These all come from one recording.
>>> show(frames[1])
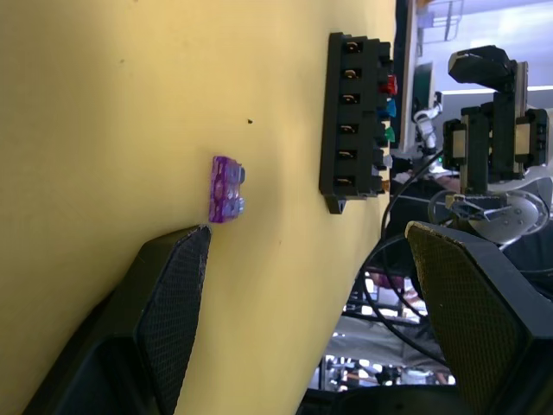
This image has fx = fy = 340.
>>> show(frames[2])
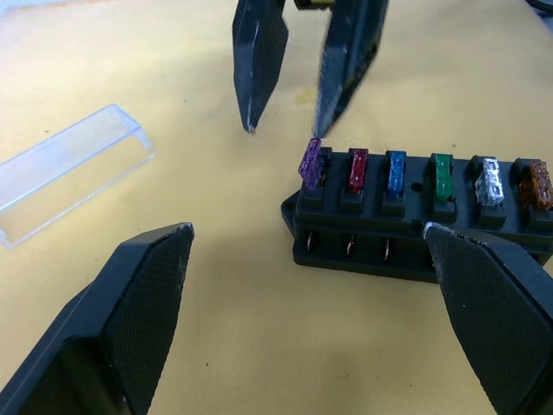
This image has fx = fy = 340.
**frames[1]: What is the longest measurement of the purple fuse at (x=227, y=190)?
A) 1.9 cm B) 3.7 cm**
A

